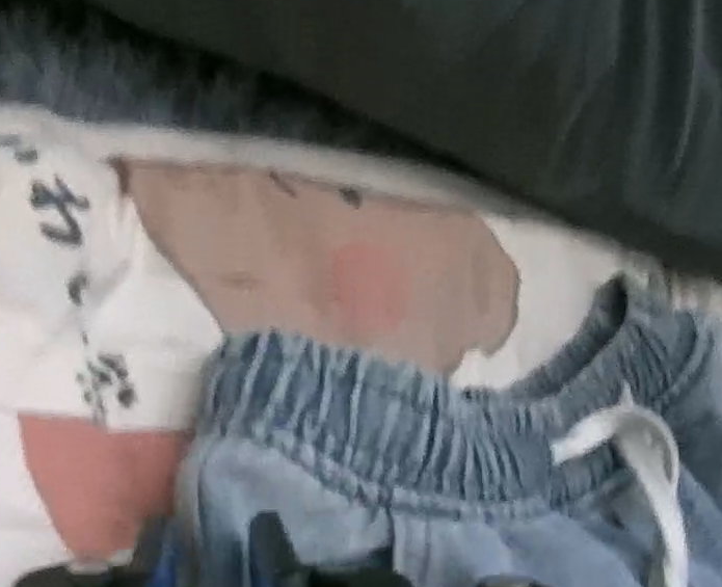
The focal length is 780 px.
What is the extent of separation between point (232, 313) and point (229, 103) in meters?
0.104

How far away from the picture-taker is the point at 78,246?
8.05 inches

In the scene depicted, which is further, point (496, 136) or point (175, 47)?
point (496, 136)

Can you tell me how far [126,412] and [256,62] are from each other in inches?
6.04

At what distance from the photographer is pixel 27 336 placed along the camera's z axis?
18.9 centimetres

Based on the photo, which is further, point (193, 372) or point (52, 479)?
point (193, 372)

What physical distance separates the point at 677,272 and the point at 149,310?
40.1 centimetres

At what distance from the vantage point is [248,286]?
0.839 feet

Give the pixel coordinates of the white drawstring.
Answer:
(659, 503)

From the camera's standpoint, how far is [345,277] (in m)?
0.290

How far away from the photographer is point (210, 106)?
0.301m

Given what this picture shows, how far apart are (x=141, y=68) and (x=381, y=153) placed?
0.124 m

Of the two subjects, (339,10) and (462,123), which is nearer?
(339,10)

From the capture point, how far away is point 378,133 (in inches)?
14.23

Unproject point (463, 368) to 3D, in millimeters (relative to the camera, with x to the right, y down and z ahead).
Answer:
(44, 31, 327)

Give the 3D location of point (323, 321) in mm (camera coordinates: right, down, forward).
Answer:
(-13, 10, 274)

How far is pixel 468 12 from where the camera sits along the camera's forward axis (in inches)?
11.21

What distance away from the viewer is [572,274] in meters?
0.433
